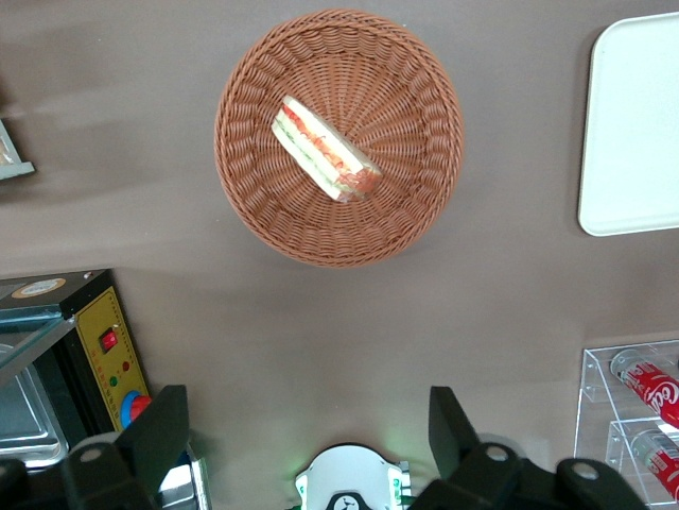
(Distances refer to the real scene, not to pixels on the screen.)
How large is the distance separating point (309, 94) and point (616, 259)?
491mm

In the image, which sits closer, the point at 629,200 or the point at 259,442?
the point at 629,200

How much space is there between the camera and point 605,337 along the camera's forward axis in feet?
2.088

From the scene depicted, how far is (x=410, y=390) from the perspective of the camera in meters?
0.673

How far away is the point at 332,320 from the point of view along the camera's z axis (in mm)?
628

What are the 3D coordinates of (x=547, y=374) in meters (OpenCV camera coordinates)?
(0.332, 0.184, 0.661)

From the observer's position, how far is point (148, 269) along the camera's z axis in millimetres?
601

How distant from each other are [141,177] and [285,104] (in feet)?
0.753

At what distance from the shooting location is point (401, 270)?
599 millimetres

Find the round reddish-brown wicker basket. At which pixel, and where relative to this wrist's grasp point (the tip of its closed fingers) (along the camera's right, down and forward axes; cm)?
(413,202), offset (10.4, -12.8, 37.3)

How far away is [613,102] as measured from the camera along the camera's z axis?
515 millimetres

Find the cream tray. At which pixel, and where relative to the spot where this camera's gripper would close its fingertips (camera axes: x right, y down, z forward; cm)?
(638, 128), offset (39.2, -22.2, 36.2)

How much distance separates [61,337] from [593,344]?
75.0 cm

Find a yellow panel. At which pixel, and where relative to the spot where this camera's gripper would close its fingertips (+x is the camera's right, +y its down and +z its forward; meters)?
(107, 351), offset (-0.317, 0.075, 0.410)

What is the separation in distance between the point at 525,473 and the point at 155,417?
0.104 metres

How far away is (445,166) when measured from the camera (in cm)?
50.0

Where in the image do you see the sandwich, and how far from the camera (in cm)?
(324,149), 44.3 cm

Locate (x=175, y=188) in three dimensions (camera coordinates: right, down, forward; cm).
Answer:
(-22.8, -9.8, 55.9)

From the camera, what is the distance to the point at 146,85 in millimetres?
514

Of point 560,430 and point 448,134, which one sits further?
point 560,430

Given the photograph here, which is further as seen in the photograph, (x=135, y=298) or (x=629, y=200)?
(x=135, y=298)
